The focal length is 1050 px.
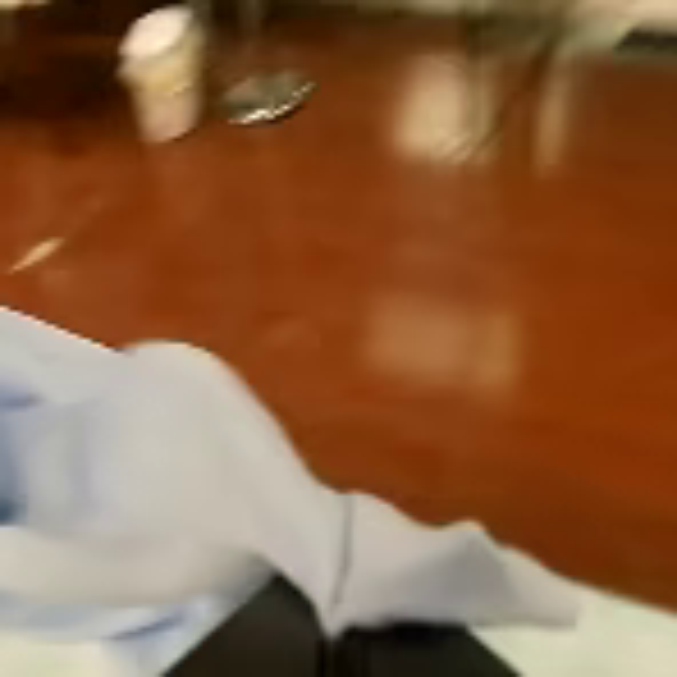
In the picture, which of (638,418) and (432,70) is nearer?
(638,418)

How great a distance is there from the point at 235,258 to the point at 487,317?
0.992ft

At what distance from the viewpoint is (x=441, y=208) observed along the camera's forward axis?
121.9cm

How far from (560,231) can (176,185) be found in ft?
1.573

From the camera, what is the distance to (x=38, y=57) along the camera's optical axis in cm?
161.6

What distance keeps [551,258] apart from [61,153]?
67.6 cm

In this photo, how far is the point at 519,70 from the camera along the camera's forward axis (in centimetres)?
142.9

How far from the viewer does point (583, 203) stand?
3.934 ft

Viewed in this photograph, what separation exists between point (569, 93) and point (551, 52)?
0.111 meters

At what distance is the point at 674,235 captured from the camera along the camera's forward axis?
44.81 inches

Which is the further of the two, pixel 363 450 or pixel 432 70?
pixel 432 70

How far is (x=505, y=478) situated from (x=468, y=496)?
0.038 metres

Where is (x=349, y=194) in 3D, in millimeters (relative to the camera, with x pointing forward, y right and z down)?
(1260, 14, -172)

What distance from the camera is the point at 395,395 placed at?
1.001 m

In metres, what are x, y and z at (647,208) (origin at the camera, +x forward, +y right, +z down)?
(1.178, 0.344, -0.145)

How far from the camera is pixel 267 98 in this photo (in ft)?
4.730

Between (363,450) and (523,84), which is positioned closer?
(363,450)

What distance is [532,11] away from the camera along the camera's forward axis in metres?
1.521

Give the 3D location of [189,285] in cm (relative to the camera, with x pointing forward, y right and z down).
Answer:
(116.4, -16.5, -5.8)

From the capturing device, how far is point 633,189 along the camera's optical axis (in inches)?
47.51

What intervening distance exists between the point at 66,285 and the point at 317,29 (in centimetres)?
62.4
